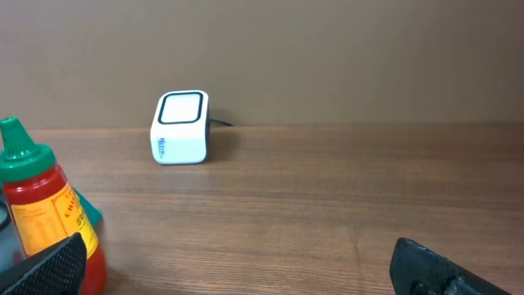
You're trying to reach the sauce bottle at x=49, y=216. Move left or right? left
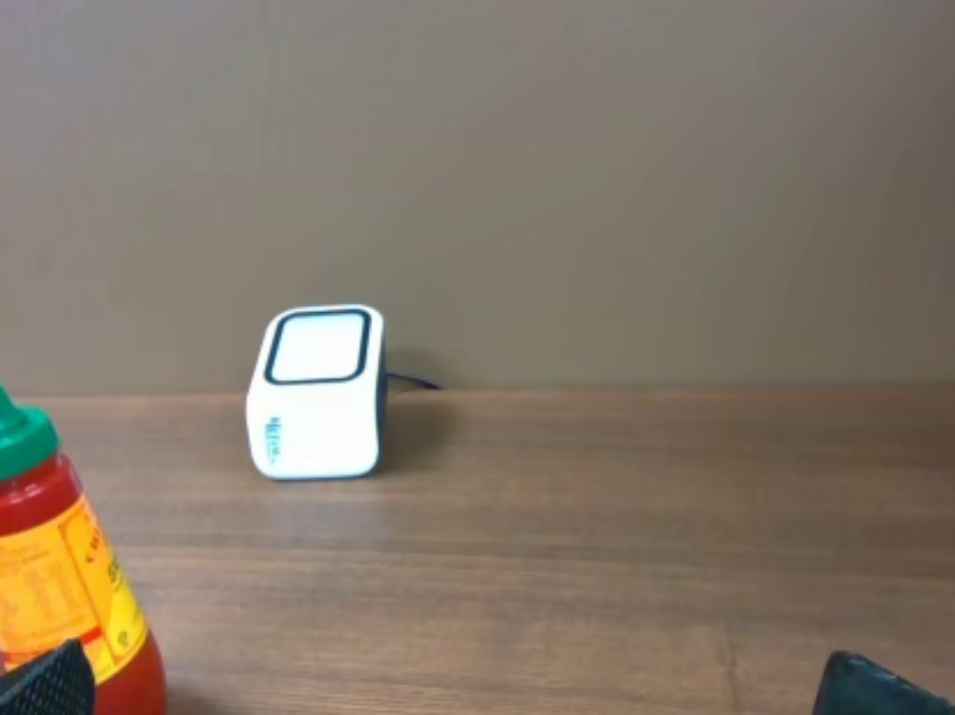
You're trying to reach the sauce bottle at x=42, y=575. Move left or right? left
